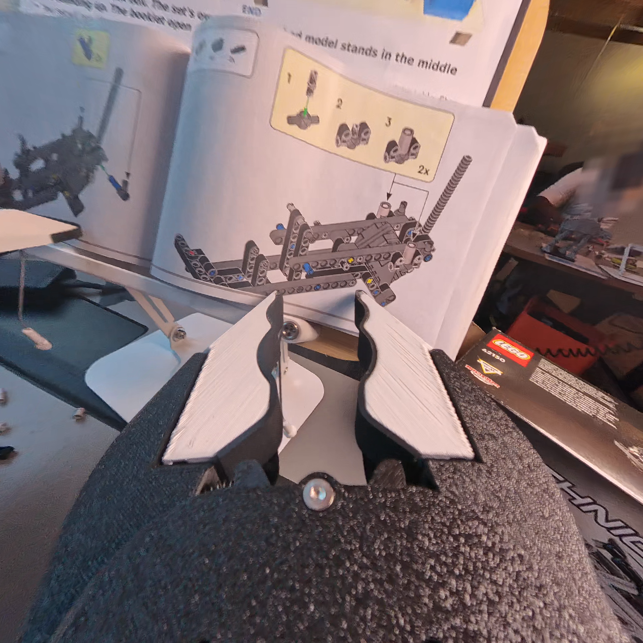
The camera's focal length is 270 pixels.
Depth of pixel (247, 218) from the viewer in cm? Reply in plain English.

The distance from the camera to pixel (247, 218) is 14.7 cm.

Depth of pixel (249, 50) from the viewer in cm? Reply in plain English.

The distance from the camera to pixel (249, 50) is 13.1 cm.

Depth of pixel (43, 397) from the viewer in cm? Reply in plain English.

The distance from the camera to pixel (43, 397) is 26.2 cm.

Depth of pixel (281, 263) from the viewer in cm? Reply in plain English.

The distance from the camera to pixel (281, 263) is 15.2 cm.

Depth of pixel (225, 193) from the viewer in cm? Reply in plain English.

The distance from the camera to pixel (225, 193) is 14.5 cm.

Depth of pixel (515, 343) from the viewer in cm? Reply in plain English.

The distance from the camera to pixel (515, 343) is 23.5 cm.

So how far away from us is pixel (334, 608) in this picture in cm? Reply in plain English.

Pixel (334, 608) sits 3.9 cm from the camera.

What's the spatial distance between pixel (249, 50) and pixel (515, 343) in cm? Reply in plain English.

The straight-line distance between pixel (249, 50) and pixel (515, 343) is 27.4 cm.

